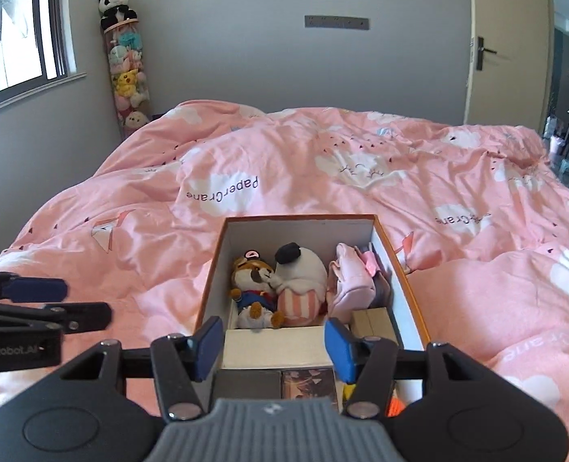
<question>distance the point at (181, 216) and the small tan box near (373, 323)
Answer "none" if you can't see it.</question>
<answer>441 millimetres</answer>
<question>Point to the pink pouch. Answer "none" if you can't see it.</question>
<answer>(351, 286)</answer>
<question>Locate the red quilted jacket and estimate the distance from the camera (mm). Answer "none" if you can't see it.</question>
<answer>none</answer>
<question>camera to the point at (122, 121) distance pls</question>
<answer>1948 millimetres</answer>
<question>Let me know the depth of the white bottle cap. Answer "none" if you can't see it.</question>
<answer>none</answer>
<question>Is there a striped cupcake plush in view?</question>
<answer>yes</answer>
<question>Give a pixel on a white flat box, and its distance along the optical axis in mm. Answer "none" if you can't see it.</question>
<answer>(275, 349), 336 millimetres</answer>
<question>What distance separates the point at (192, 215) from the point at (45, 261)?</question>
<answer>306 millimetres</answer>
